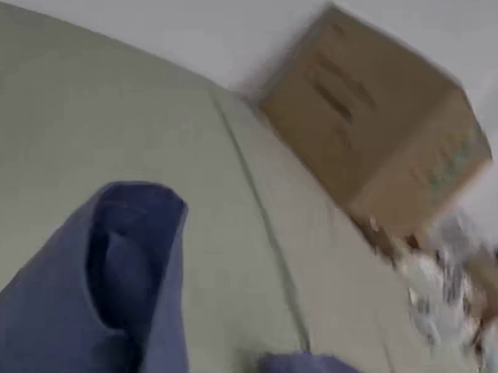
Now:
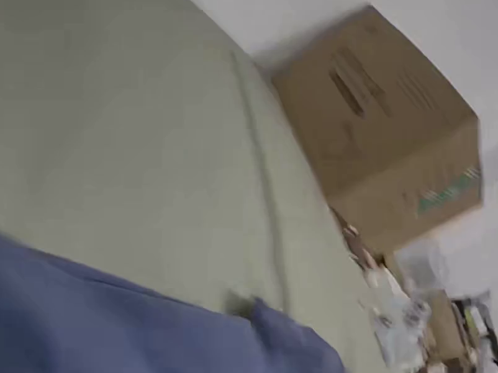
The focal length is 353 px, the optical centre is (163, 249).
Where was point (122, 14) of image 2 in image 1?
[85, 112]
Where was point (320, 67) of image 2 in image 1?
[302, 80]
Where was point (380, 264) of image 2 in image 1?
[412, 247]
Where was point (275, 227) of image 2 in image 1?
[280, 271]
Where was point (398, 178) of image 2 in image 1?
[401, 166]
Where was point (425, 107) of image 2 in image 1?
[407, 85]
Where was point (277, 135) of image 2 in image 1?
[271, 164]
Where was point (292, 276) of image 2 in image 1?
[306, 314]
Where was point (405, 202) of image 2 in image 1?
[416, 184]
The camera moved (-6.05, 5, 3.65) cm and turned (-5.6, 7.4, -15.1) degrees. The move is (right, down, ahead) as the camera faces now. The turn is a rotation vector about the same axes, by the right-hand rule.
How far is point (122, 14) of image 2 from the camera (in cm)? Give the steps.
Match in image 1: (85, 112)
Lens distortion: too large to triangulate
Estimated depth ≈ 45.6 cm
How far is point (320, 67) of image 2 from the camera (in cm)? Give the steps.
Match in image 1: (302, 80)
Lens distortion: too large to triangulate
Estimated depth ≈ 107.7 cm
